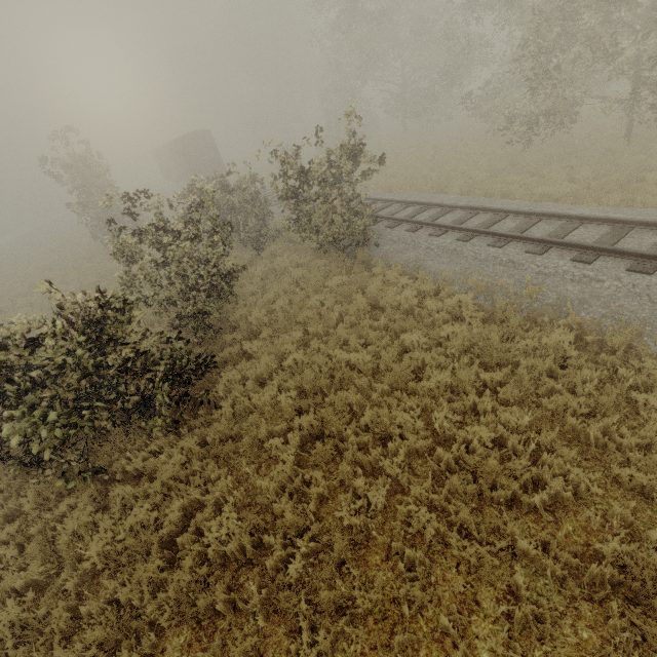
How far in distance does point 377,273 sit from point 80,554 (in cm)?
930

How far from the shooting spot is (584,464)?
14.5 ft

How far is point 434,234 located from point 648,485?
8.08 metres

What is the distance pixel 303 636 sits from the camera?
351 cm

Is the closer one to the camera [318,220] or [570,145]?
[318,220]

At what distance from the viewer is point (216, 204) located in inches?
567

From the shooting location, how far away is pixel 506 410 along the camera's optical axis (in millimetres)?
5484

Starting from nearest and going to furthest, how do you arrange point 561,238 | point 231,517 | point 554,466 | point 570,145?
point 554,466
point 231,517
point 561,238
point 570,145

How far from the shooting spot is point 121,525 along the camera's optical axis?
5.86 m

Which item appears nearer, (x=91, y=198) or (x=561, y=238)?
(x=561, y=238)

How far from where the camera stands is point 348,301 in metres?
9.30

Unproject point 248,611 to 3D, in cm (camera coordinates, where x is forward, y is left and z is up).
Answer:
(415, 101, -357)

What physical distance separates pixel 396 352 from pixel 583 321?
11.8 feet

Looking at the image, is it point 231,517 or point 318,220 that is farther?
point 318,220

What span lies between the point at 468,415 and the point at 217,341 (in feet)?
21.6

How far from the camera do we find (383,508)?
4938mm

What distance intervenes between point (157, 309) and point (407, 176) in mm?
16175

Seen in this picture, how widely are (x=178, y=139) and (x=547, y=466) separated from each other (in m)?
35.0

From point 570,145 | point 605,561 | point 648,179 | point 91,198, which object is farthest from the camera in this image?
point 91,198

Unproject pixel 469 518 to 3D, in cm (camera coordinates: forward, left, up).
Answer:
(423, -182, -245)

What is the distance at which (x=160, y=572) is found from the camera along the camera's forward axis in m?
4.97

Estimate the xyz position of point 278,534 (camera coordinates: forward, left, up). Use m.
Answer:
(4.72, 0.72, -2.96)
